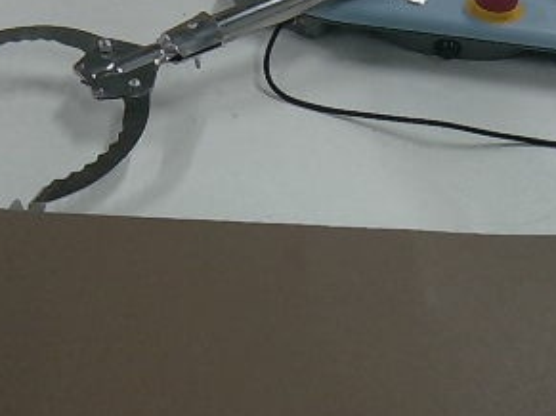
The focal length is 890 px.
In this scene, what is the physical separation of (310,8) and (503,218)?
0.19m

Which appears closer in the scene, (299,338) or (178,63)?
(299,338)

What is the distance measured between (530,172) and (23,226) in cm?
30.9

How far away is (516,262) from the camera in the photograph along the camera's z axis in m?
0.30

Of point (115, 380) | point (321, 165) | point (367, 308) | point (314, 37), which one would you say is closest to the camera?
point (115, 380)

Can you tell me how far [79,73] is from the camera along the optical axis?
0.52 metres

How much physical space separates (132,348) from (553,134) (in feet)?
1.15

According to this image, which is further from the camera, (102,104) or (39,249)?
(102,104)

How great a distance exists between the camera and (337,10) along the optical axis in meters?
0.58

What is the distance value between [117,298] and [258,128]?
0.856 feet

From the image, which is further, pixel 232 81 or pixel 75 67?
pixel 232 81

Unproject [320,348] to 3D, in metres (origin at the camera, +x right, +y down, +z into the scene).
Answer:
(0.013, 0.044, 0.273)

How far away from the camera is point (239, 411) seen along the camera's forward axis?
0.835 feet

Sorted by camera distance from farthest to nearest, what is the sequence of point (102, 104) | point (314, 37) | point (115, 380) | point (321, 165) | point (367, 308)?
point (314, 37)
point (102, 104)
point (321, 165)
point (367, 308)
point (115, 380)

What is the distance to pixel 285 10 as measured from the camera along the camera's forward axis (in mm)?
557

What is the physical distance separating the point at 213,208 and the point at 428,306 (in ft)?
0.69

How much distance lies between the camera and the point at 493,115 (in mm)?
551

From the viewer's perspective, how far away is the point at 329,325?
280 millimetres

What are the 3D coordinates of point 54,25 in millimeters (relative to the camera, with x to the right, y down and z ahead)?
(-148, -121, 607)

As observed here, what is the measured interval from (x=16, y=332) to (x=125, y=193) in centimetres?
21.6

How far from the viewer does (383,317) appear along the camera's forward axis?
283mm

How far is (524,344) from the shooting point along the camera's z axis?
27.6cm

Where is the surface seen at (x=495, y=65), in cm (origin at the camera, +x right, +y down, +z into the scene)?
(14.4, -9.4, 59.1)
